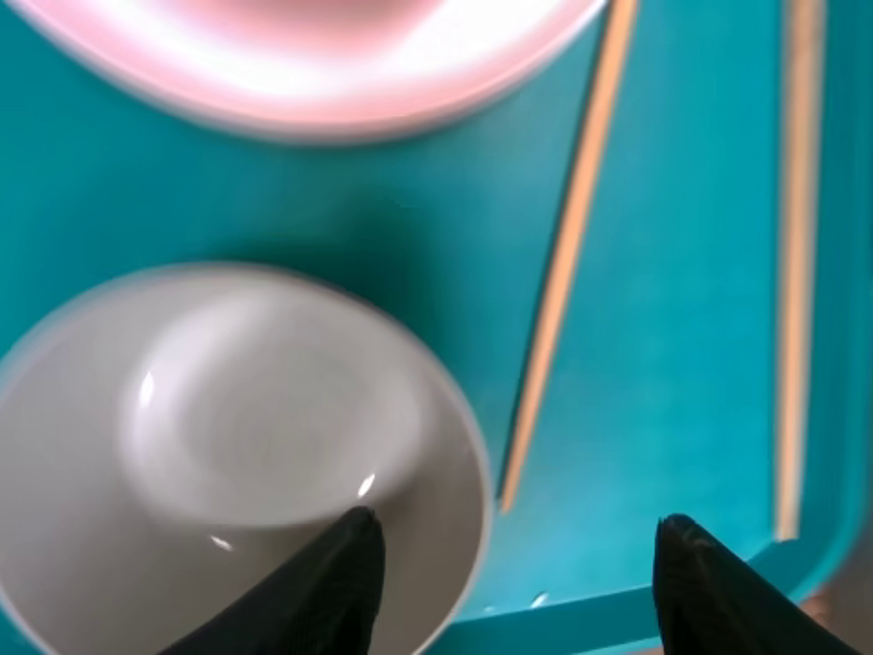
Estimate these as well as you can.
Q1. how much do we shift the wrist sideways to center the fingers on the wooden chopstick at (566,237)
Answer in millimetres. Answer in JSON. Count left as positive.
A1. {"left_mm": -14}

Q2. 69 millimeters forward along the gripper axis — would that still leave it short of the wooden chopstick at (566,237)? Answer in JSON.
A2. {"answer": true}

